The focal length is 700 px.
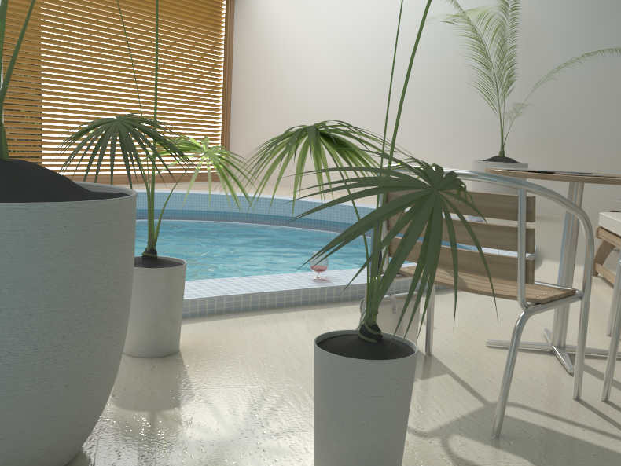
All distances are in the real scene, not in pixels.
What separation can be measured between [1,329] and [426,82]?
29.4ft

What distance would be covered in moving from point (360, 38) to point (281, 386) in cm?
868

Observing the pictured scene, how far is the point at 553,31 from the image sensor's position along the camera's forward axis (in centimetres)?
879

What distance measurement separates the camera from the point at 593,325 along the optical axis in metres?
3.25

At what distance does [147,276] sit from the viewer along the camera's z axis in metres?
2.40

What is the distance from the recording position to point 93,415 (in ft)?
5.25

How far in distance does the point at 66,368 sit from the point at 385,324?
1.40 meters

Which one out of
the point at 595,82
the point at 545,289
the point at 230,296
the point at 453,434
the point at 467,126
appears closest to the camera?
the point at 453,434

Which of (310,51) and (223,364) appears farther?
(310,51)

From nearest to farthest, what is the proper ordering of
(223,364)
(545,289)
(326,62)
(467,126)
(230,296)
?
(545,289) < (223,364) < (230,296) < (467,126) < (326,62)

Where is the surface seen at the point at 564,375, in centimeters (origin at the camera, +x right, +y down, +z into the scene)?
(92, 52, 250)

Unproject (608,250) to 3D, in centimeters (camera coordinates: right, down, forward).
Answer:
(197, 11, 457)

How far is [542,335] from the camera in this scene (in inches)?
119

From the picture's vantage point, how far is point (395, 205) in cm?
122

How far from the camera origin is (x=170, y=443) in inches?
70.5

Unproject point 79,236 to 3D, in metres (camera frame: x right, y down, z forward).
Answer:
(-0.47, 0.01, 1.42)

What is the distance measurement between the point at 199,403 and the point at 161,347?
0.46 meters

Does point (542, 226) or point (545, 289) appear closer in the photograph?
point (545, 289)

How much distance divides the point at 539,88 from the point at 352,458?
8247 millimetres

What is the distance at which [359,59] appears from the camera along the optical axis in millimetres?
10252

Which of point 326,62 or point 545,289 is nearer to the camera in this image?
point 545,289

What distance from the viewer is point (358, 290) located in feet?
11.6

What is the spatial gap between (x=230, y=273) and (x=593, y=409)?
3.52 meters
